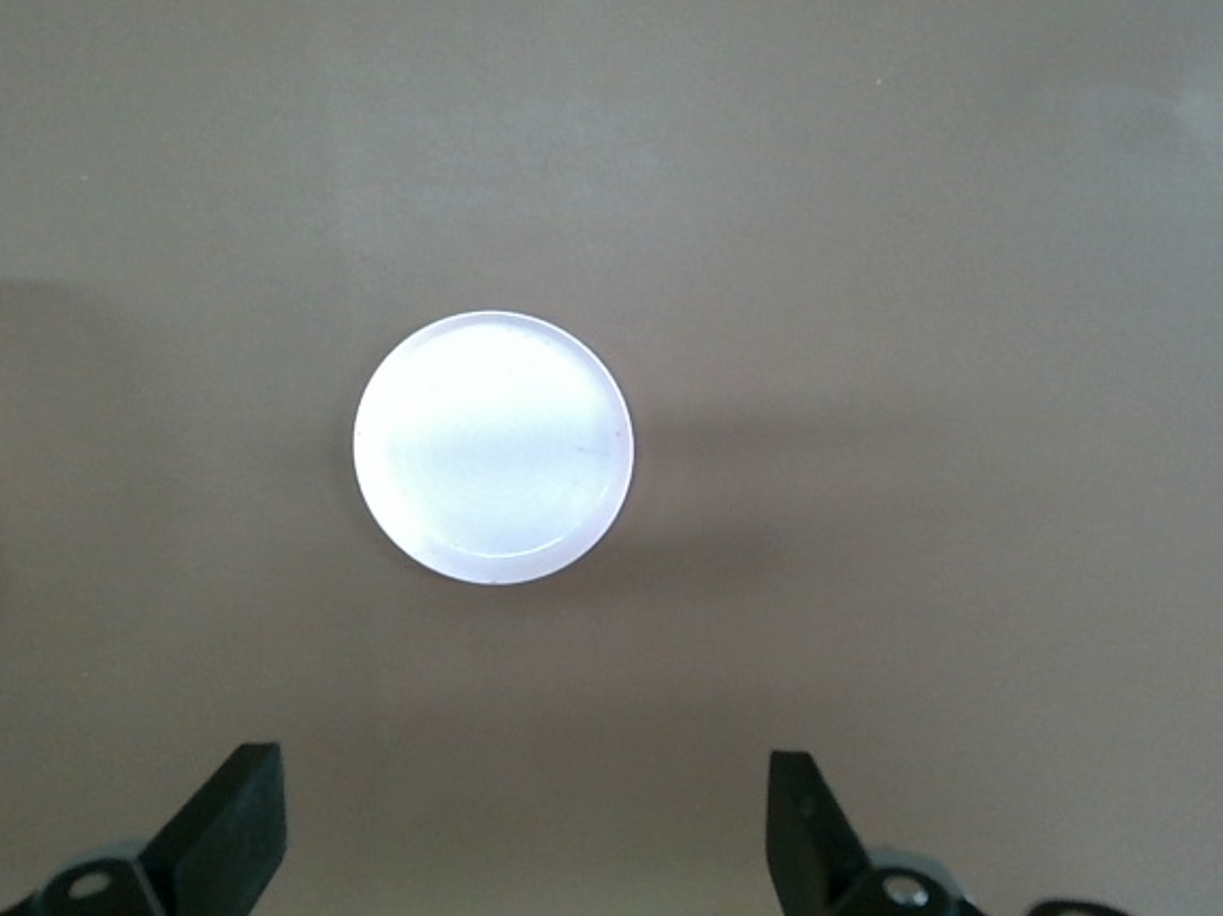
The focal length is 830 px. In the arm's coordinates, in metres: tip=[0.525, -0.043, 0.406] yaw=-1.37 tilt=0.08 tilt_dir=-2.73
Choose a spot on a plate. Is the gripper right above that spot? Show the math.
Plate: pixel (494, 438)
Spot straight below the gripper: (555, 439)
Gap right in the image ≈ -0.042 m
Gap up in the image ≈ 0.001 m
Image right, in the arm's axes = (cos(yaw), sin(yaw)) = (cos(-1.37), sin(-1.37)) = (0.199, -0.980)
Image up, in the arm's axes = (-sin(yaw), cos(yaw)) = (0.980, 0.199)
Move = gap right · image right + gap up · image up = -0.042 · (0.199, -0.980) + 0.001 · (0.980, 0.199) = (-0.007, 0.041) m
Goal = tip + move = (0.525, -0.043) + (-0.007, 0.041) = (0.518, -0.002) m
Length of the move = √((-0.007)² + 0.041²) = 0.042 m
Lined up (within 0.02 m)? 0.042 ≥ 0.02, so no
